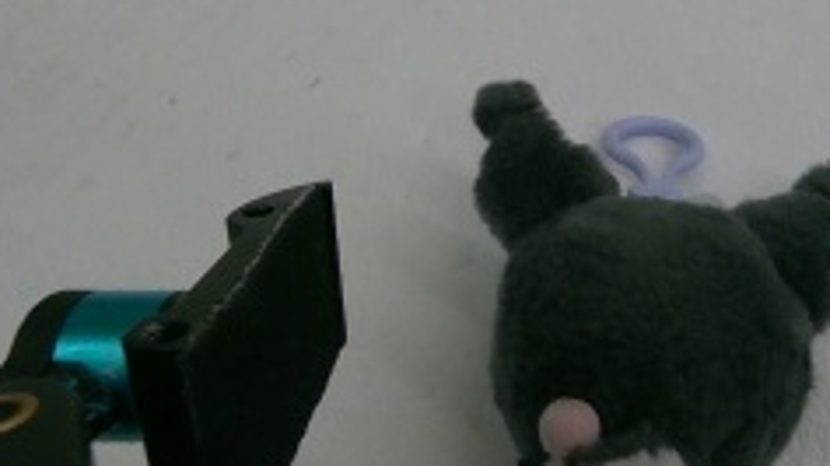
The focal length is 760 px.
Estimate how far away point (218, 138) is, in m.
0.224
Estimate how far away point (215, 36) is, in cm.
24.6
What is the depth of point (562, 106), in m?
0.223
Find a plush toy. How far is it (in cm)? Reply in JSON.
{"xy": [667, 296], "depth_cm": 13.4}
